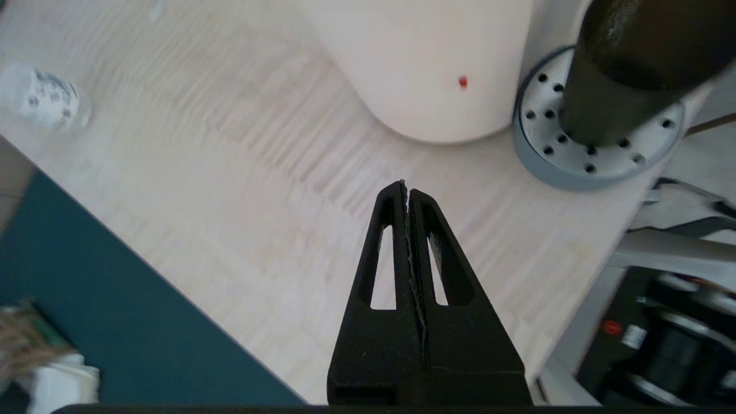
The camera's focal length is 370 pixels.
Question: Let me know the depth of the surface at x=376, y=129.
Answer: 0.406 m

Question: Tell me the distance from the viewpoint to the surface at x=604, y=334.
Answer: 0.785 m

Question: Please identify which of the surface at x=342, y=208 and the surface at x=133, y=232 is nearest the camera.
Answer: the surface at x=342, y=208

Question: Tell me the distance from the viewpoint to the surface at x=318, y=393.
Answer: 0.373 m

Question: depth from camera for the surface at x=414, y=75
Answer: 0.250 m

Question: What depth does the camera see the surface at x=622, y=84 at?
Answer: 0.198 m

